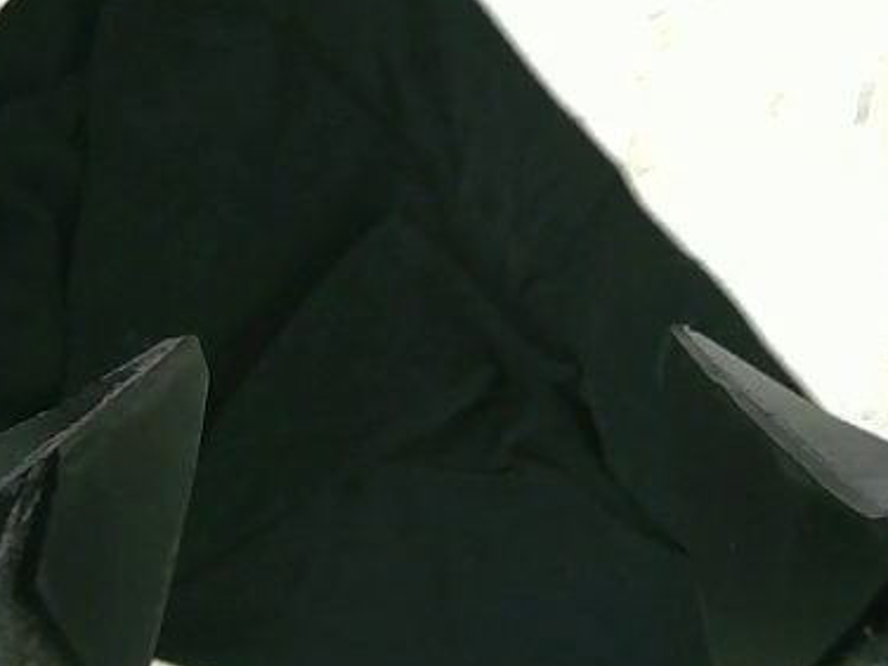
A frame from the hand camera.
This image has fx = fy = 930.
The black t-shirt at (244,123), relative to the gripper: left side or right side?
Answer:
Pretty sure it's left.
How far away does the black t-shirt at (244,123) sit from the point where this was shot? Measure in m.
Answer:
Close to 0.313 m.
